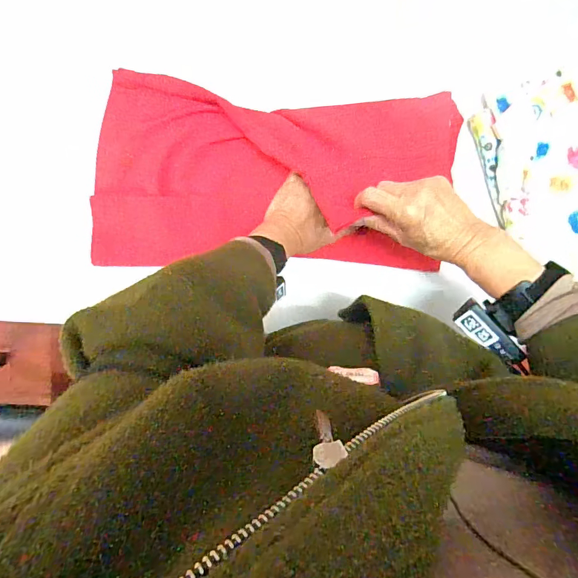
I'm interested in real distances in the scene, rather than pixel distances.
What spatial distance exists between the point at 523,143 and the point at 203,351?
1.521 feet

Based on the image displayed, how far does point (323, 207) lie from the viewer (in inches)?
21.04

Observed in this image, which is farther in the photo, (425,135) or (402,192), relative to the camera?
(425,135)

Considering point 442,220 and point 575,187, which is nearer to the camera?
point 442,220

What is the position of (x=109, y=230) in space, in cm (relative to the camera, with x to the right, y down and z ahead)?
(-22.9, -7.5, 50.2)

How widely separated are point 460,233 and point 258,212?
266mm

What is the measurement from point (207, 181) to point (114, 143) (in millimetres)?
122

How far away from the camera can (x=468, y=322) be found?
37.9 cm

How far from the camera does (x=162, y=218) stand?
51.6 centimetres

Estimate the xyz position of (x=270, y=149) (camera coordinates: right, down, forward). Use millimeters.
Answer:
(-24, -182, 500)

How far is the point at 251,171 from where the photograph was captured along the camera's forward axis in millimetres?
506

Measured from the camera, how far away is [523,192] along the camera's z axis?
0.488m

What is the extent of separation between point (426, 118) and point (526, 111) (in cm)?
11.9

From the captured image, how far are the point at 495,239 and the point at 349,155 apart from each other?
0.234 m

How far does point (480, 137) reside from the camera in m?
0.494

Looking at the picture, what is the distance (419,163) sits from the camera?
0.511m

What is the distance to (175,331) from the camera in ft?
0.889

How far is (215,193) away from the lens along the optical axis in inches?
20.39

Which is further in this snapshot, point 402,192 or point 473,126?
point 473,126

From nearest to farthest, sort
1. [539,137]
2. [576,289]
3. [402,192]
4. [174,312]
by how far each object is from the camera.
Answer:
1. [174,312]
2. [576,289]
3. [402,192]
4. [539,137]

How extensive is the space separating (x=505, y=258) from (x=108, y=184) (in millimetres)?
460

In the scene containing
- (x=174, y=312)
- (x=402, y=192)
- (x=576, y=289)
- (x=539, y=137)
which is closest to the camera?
(x=174, y=312)

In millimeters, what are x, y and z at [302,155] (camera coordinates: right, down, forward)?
(18, -178, 512)
